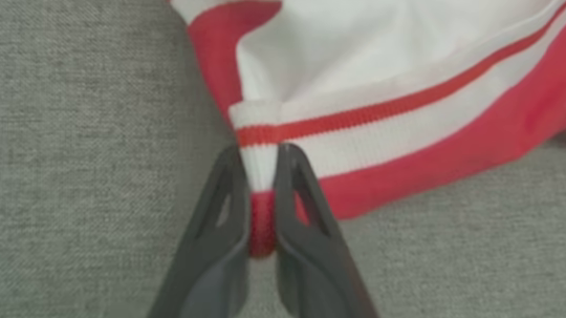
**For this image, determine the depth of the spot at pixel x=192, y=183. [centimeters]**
around 12.6 centimeters

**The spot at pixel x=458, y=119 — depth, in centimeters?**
around 14.1 centimeters

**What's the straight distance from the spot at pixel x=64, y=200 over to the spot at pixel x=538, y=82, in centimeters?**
around 13.6 centimeters

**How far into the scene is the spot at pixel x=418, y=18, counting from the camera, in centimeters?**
around 13.9 centimeters

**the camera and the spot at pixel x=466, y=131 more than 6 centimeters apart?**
yes

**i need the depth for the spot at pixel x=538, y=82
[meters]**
around 0.156 meters

